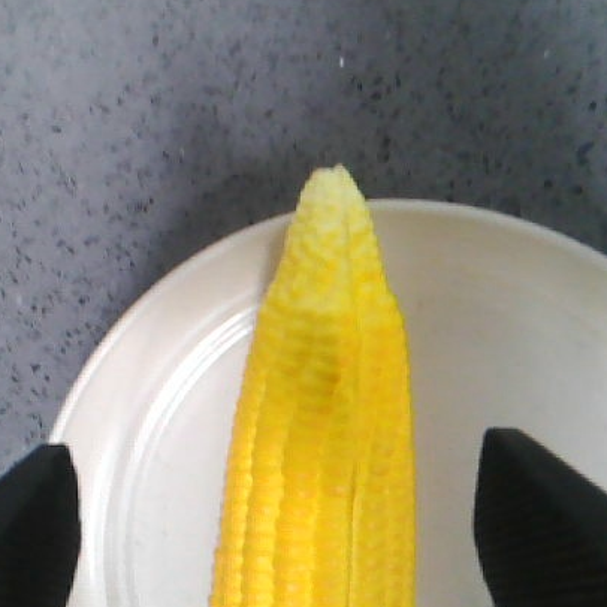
Input: In this wrist-cam shot, is the cream plate at pixel column 537, row 337 on the left or the right side of the fingers?
Output: right
Input: is it lined up with the cob at pixel column 311, row 600 within 2 cm or not
Answer yes or no.
Output: no
Input: Would the hand remain short of the cream plate at pixel column 537, row 337 following a 20 cm forward move along its axis? Answer yes or no.
Output: no
Input: Quick one: depth of the cob at pixel column 311, row 600 in cm?
Output: 15.9
